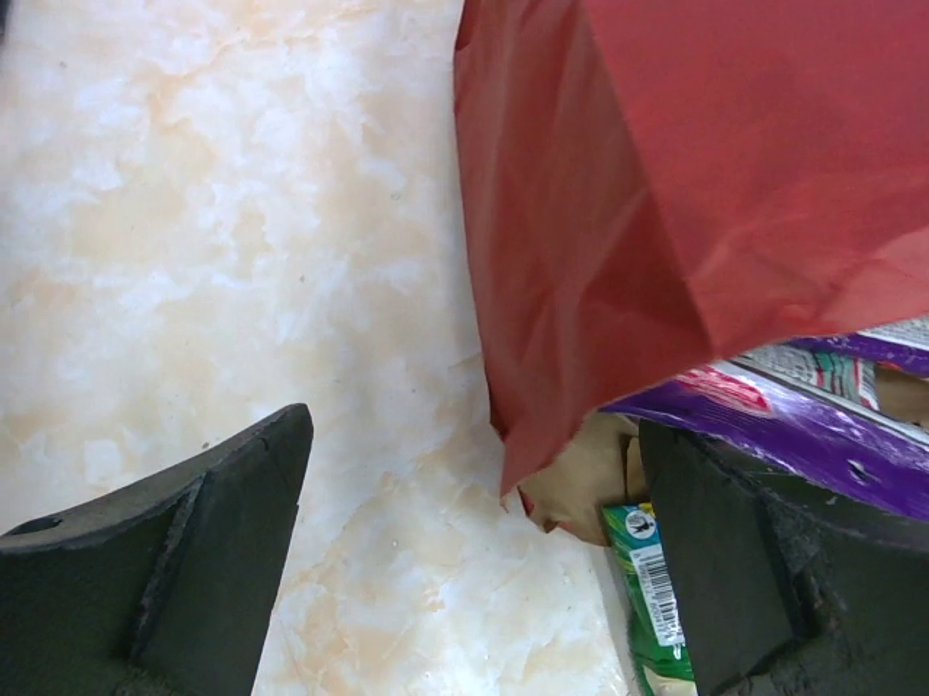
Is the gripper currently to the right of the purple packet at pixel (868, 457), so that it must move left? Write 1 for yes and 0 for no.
0
